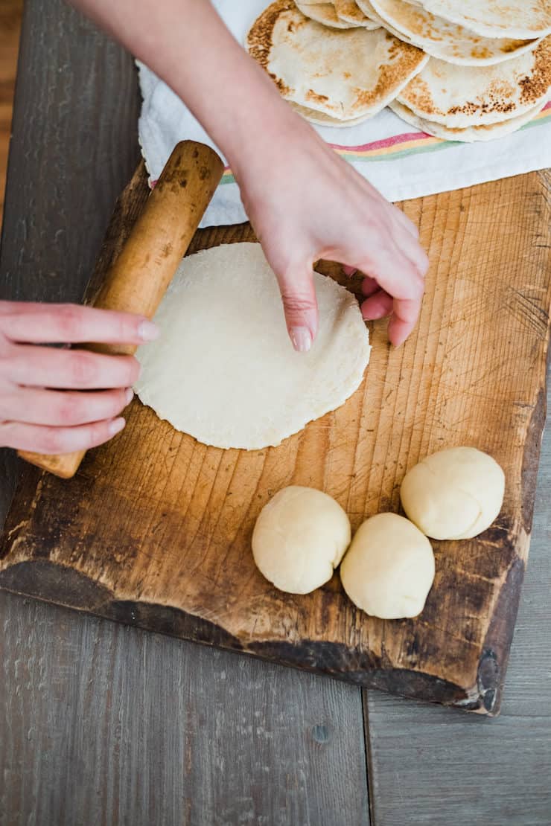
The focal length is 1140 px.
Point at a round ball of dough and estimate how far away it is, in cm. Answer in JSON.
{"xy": [300, 539], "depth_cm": 70.7}
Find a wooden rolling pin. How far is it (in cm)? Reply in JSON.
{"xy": [152, 254], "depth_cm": 76.2}
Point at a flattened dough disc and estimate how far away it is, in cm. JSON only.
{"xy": [246, 353], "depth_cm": 79.5}
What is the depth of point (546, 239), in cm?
82.5
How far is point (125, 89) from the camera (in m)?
0.961
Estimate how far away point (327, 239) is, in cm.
71.3
